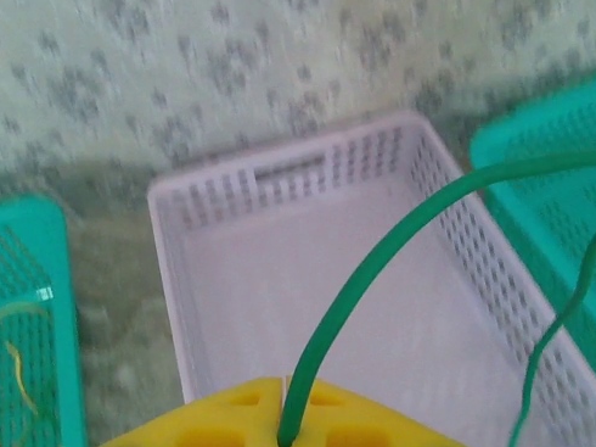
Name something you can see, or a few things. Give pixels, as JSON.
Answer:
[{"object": "green cable", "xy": [365, 281]}]

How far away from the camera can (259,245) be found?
457mm

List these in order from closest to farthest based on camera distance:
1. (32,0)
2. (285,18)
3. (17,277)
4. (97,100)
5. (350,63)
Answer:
(32,0), (285,18), (97,100), (350,63), (17,277)

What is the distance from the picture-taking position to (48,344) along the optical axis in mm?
410

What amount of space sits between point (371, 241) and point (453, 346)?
11.8 cm

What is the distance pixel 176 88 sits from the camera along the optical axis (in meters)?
0.363

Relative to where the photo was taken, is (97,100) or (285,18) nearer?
(285,18)

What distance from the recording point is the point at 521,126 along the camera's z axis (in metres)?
0.403

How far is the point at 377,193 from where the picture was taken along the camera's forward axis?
478 mm

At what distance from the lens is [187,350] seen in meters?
0.340

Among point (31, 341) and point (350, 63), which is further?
point (31, 341)

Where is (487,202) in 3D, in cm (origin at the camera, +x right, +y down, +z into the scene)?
(15.3, -1.7, 39.3)

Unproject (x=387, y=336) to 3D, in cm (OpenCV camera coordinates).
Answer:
(7.6, 9.7, 41.2)

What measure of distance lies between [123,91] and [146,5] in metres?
0.076

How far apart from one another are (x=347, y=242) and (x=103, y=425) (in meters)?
0.264

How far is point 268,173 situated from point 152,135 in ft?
0.354

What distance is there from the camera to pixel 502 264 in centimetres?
37.0

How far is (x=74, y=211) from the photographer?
1.516 feet
